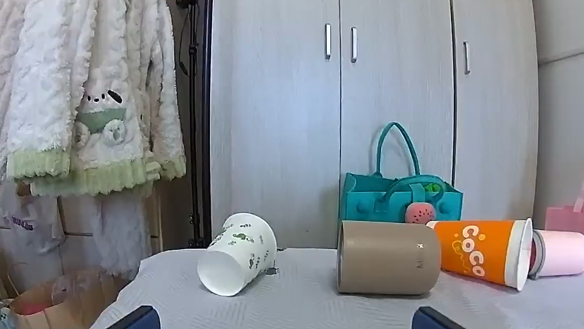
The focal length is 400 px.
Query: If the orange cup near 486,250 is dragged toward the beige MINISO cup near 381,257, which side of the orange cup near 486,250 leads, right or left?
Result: Left
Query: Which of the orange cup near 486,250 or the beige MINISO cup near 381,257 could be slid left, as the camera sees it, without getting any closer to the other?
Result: The beige MINISO cup
